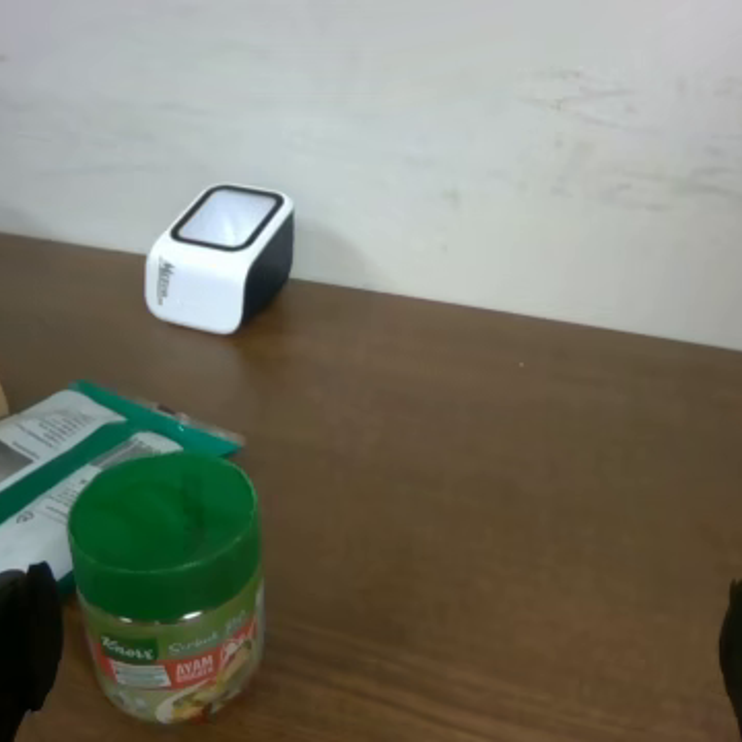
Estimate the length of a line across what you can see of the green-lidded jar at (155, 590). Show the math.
Physical size: about 6.1 cm
Edges: (80, 601), (260, 575)
Apparent size = sqrt((260 - 80)^2 + (601 - 575)^2) = 182 px
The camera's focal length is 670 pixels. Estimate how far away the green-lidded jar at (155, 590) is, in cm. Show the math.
Depth = focal length * physical size / apparent size = 670 * 6.1 / 182 = 22.5 cm
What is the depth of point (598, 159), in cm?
54.3
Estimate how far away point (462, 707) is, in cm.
27.0
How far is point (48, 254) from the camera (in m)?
0.663
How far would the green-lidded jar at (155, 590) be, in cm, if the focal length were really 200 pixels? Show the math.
Depth = focal length * physical size / apparent size = 200 * 6.1 / 182 = 6.7 cm
